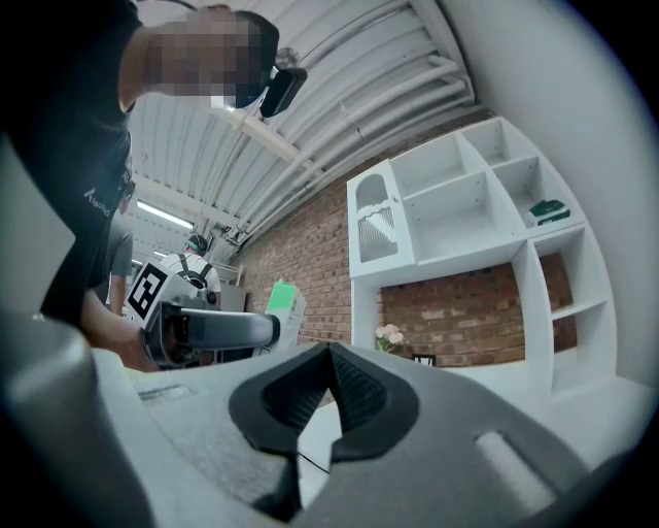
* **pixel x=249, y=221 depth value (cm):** 243.8
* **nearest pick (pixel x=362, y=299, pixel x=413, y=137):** pixel x=362, y=299
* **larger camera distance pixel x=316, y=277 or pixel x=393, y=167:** pixel x=316, y=277
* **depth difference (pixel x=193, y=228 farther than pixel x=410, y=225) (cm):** 172.5
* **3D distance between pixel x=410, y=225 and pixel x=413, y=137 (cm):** 117.1
